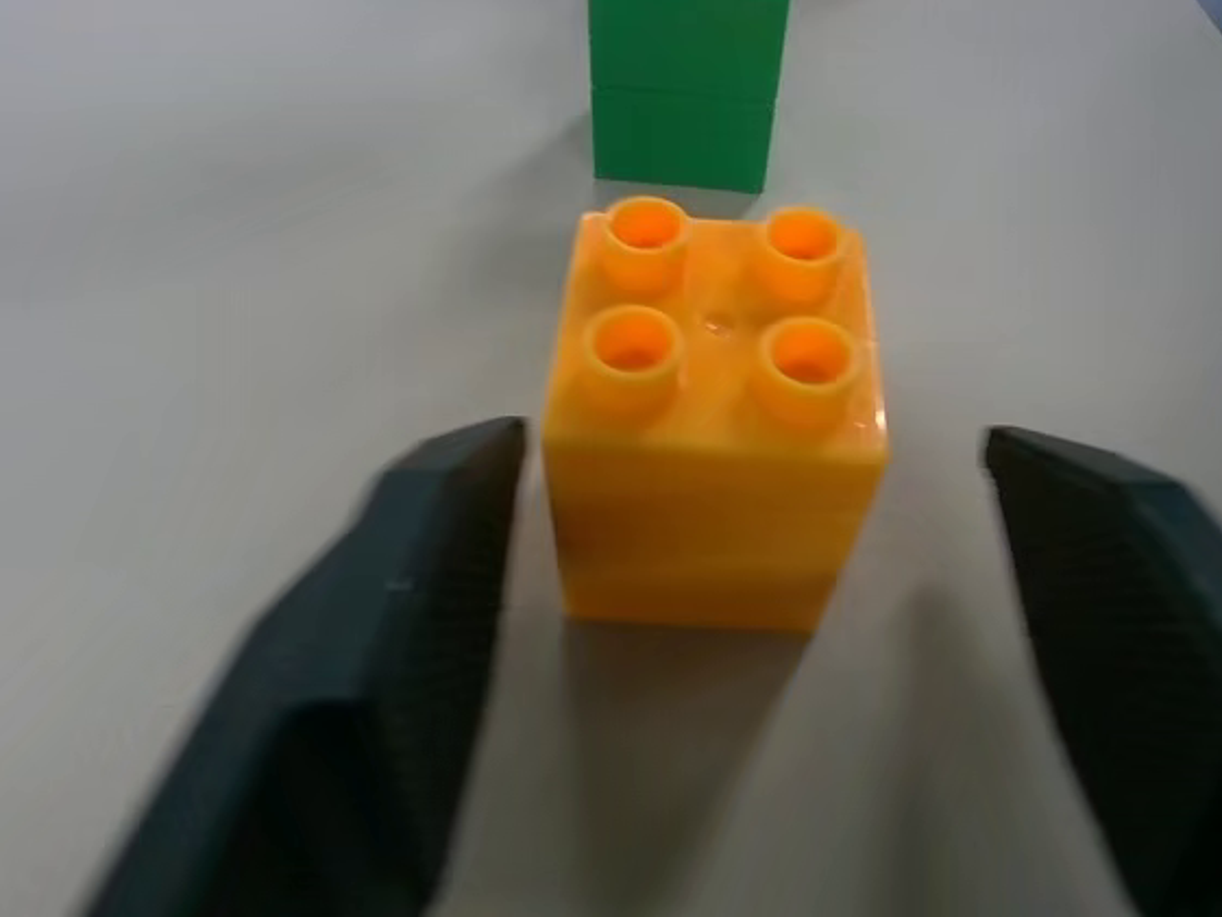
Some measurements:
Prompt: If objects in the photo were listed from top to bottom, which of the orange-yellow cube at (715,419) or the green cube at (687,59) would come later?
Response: The orange-yellow cube

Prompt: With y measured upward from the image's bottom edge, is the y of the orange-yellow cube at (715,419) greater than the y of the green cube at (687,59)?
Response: No

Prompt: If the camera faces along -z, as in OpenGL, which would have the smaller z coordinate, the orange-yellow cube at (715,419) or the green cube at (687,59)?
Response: The green cube

